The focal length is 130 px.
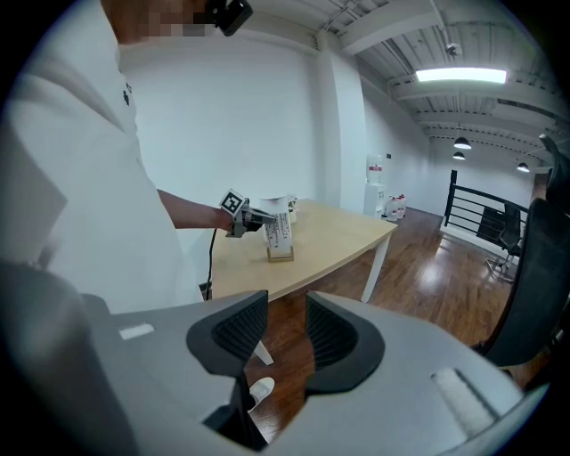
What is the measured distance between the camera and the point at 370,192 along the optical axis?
5.763ft

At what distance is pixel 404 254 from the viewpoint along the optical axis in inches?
56.19

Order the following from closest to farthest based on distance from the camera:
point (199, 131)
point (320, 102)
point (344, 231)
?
point (344, 231)
point (199, 131)
point (320, 102)

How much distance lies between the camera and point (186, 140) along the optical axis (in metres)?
0.794

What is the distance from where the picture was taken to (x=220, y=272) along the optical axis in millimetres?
453

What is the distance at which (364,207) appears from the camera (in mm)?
1865

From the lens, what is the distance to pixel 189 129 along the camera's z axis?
774mm

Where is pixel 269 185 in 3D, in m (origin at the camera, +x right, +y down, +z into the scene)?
(-0.156, -0.374, 1.232)

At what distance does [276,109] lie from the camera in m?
1.022

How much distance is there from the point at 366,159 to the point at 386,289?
5.335 feet

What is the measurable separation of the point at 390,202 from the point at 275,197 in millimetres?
2807

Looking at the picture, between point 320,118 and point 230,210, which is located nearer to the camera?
point 230,210

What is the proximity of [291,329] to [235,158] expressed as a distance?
142.3cm

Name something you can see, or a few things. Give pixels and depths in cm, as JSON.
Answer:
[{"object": "white printed card", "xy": [278, 231], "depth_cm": 46.0}, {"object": "small wooden holder", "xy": [281, 255], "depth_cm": 49.3}]

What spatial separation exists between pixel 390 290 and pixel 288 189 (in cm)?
141.4

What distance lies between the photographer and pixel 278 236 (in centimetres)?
46.3

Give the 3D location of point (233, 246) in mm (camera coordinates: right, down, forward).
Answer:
(-251, 100, 620)

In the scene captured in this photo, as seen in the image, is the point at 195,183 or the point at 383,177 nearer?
the point at 195,183
